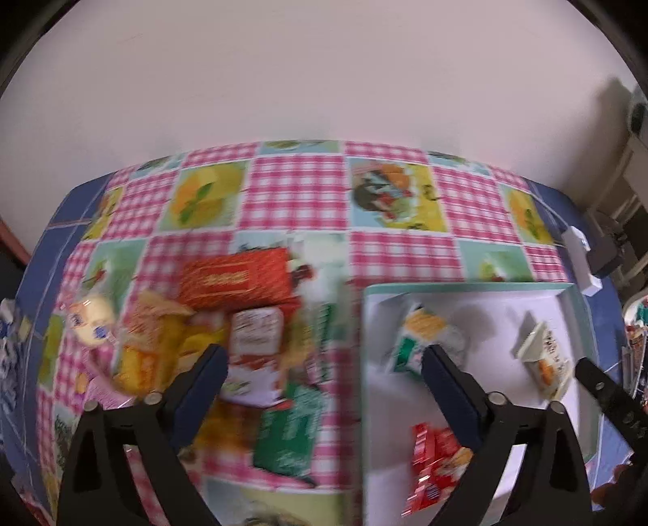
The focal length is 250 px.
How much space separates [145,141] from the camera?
0.307 m

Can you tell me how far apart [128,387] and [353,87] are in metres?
0.417

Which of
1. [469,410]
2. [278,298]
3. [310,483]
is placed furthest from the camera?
[278,298]

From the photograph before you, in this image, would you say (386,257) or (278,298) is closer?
(278,298)

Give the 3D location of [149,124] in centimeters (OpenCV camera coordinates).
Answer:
(-29.3, -25.9, 28.3)

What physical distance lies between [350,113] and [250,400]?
35.5cm

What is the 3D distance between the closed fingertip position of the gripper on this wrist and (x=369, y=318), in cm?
7.8

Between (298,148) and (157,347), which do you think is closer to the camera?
(157,347)

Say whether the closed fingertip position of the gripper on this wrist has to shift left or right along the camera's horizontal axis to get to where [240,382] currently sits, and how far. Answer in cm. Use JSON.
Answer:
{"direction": "left", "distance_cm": 5.2}

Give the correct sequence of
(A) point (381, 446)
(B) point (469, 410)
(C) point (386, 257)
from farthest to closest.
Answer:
(C) point (386, 257), (A) point (381, 446), (B) point (469, 410)

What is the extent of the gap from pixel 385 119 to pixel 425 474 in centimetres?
40.0

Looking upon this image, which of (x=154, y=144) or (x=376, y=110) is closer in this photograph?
(x=376, y=110)

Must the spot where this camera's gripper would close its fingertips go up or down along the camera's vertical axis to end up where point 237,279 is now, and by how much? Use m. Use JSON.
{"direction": "up", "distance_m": 0.033}

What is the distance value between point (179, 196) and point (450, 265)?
35.2cm

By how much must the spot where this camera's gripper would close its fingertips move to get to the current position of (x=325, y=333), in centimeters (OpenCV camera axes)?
(0.2, 1.0, 6.4)

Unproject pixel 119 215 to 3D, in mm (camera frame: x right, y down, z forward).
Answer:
(-322, -99, 286)

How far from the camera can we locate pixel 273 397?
0.457ft

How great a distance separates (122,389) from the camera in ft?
0.490

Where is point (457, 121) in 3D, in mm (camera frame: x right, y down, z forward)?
(204, -236, 281)

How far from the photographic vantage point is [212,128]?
307 millimetres

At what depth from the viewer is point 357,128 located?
1.029 ft

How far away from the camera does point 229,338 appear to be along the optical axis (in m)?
0.159

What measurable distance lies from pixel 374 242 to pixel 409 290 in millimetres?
74

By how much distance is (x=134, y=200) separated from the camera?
0.297m

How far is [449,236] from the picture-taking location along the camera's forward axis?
26.0cm

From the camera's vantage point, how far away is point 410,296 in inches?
7.86

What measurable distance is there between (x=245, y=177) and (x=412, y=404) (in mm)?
315
